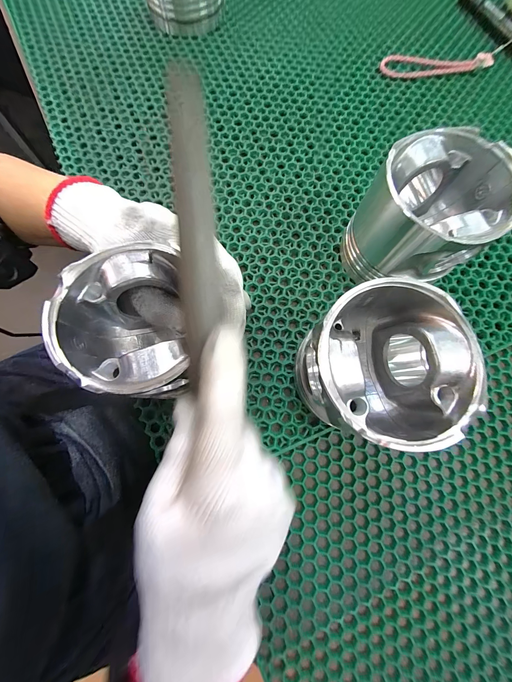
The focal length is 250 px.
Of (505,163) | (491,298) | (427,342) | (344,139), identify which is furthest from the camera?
(344,139)

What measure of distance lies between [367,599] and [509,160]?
1.087ft

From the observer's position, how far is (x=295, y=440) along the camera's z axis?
21.4 cm

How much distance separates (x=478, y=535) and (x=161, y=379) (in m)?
0.270

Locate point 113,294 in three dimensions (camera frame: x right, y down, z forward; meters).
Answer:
(-0.089, -0.029, 0.159)

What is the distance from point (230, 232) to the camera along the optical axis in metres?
0.255

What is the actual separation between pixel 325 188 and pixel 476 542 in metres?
0.340

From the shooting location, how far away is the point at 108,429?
29.5cm

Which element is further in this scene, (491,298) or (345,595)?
(491,298)

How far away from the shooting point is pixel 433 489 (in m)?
0.207

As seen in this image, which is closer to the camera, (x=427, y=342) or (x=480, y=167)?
(x=427, y=342)

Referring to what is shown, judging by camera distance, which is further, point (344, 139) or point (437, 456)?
point (344, 139)

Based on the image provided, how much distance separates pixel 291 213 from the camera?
260 millimetres

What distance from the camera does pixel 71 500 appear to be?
236 mm

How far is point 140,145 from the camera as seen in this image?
0.911ft

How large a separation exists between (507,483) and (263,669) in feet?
0.771

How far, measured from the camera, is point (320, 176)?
10.67 inches

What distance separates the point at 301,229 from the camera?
0.838ft

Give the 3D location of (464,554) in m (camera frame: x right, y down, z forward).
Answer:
(0.161, 0.165, 0.197)

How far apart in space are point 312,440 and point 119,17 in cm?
53.9

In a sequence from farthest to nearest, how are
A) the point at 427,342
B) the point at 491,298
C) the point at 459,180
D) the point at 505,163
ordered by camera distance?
the point at 491,298
the point at 459,180
the point at 505,163
the point at 427,342

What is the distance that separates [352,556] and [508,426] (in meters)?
0.172

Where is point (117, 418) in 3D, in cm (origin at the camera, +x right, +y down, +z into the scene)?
(-17.9, 9.9, 32.7)
